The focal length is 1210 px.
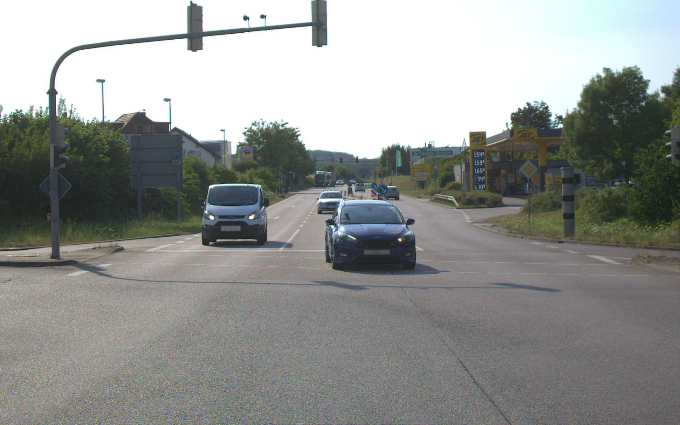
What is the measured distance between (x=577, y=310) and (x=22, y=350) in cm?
798

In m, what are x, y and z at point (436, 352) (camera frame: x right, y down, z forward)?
(1.00, 1.45, 12.32)

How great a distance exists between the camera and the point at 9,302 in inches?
707

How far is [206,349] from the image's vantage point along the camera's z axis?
12448mm

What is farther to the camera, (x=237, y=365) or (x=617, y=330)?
(x=617, y=330)

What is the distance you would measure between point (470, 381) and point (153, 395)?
269 cm

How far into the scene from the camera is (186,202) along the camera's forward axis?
67225 millimetres

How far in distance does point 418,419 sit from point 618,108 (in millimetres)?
62048

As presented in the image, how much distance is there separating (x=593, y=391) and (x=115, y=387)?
387 cm

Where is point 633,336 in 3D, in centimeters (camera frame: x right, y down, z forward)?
(335, 145, 1376)

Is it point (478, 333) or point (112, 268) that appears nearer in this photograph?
point (478, 333)

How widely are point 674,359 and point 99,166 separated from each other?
4409 centimetres

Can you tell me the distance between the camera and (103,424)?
326 inches

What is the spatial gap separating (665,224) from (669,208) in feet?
2.33

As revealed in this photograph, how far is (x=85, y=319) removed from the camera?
15.4 m

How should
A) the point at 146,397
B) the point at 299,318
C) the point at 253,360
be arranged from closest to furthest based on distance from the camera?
the point at 146,397, the point at 253,360, the point at 299,318

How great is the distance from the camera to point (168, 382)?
10184mm

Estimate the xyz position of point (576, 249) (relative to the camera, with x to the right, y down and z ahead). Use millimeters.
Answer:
(6719, 1157, 34094)

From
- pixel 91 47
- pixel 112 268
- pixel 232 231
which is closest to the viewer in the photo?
pixel 112 268

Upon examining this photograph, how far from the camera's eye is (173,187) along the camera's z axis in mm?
67186

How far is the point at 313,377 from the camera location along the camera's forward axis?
10.5 m

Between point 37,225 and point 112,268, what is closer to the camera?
point 112,268

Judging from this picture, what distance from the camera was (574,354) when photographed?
12.2 m
